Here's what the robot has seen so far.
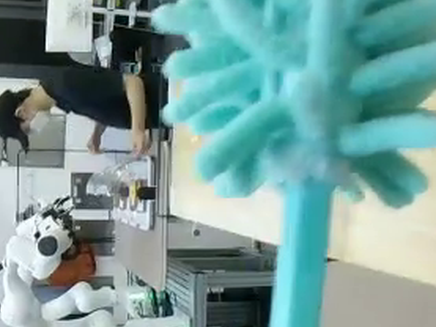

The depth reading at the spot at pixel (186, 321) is 2.34 m.
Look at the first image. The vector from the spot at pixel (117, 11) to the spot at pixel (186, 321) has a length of 2.98 m.
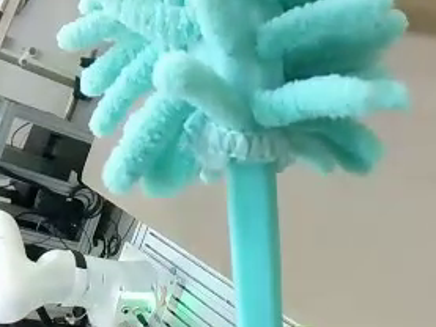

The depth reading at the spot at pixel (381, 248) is 0.68 m.
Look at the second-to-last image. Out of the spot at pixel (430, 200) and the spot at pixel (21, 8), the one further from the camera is the spot at pixel (21, 8).
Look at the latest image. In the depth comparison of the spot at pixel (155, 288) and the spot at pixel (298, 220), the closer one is the spot at pixel (298, 220).
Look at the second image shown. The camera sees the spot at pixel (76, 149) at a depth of 2.95 m.
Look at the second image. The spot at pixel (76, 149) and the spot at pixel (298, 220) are 2.33 m apart.
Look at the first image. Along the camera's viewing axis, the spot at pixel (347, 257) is 0.35 m out.
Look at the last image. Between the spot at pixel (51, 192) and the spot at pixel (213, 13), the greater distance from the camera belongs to the spot at pixel (51, 192).
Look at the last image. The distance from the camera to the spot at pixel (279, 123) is 0.11 m.
